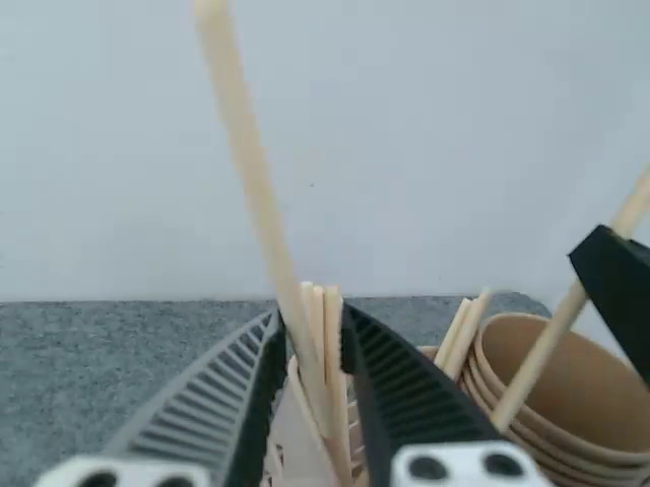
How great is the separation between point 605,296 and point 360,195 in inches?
14.32

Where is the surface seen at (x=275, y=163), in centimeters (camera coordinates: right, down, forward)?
(-4.3, -7.2, 41.1)

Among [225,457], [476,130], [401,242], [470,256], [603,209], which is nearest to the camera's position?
[225,457]

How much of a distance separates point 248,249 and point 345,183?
0.382 feet

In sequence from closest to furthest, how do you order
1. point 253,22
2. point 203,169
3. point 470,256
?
1. point 253,22
2. point 203,169
3. point 470,256

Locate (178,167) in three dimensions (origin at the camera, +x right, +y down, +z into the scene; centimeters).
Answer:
(-11.8, -6.2, 37.3)

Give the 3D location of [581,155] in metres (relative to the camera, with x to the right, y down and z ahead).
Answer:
(0.336, -0.116, 0.599)

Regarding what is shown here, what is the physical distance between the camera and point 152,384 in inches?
13.46

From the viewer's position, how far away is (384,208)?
499 mm

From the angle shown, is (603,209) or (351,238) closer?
(351,238)

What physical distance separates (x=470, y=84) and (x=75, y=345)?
428 mm

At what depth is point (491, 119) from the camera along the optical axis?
499 millimetres

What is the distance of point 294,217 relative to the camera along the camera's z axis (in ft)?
1.476

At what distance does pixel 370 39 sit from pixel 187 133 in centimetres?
17.2

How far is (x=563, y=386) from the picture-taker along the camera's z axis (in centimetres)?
21.3

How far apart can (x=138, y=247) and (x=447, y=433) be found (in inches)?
14.13

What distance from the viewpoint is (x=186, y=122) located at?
1.171 ft

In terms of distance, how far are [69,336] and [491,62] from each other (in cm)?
45.5

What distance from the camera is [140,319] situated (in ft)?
1.304

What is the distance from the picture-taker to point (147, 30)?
12.31 inches

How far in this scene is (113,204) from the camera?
364 millimetres

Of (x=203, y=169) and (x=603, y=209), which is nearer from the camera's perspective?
(x=203, y=169)

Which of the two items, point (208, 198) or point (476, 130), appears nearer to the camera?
point (208, 198)
